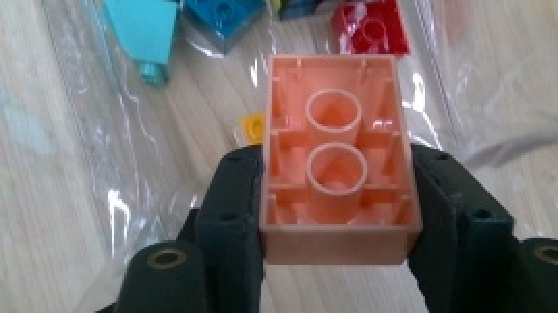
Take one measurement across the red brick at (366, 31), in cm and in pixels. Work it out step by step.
True span ≈ 3.8 cm
Opposite edges: (332, 37), (404, 25)
Apparent span = sqrt((404 - 332)^2 + (37 - 25)^2) = 73 px
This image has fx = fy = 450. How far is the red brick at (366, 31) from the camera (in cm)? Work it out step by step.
Distance = focal length * true span / apparent span = 450 * 3.8 / 73 = 23.4 cm
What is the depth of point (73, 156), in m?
0.216
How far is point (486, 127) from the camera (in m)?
0.265
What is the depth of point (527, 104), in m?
0.272
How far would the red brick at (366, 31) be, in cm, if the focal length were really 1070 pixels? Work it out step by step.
Distance = focal length * true span / apparent span = 1070 * 3.8 / 73 = 55.7 cm
